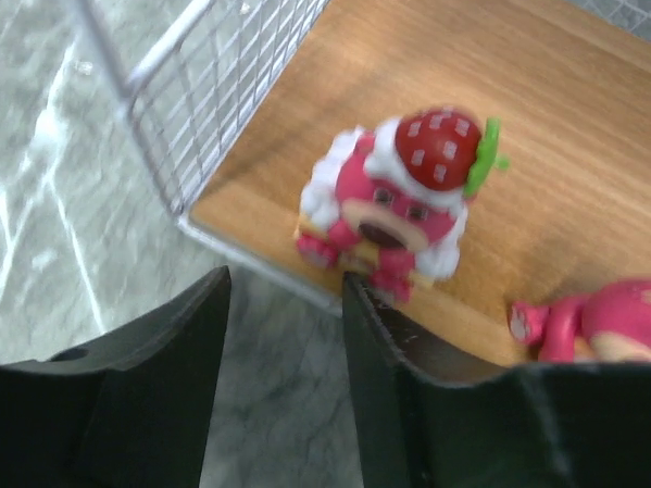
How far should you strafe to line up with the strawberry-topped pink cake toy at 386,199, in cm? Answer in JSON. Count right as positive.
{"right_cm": 2.8}
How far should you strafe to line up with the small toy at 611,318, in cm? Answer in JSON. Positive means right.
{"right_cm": 9.4}
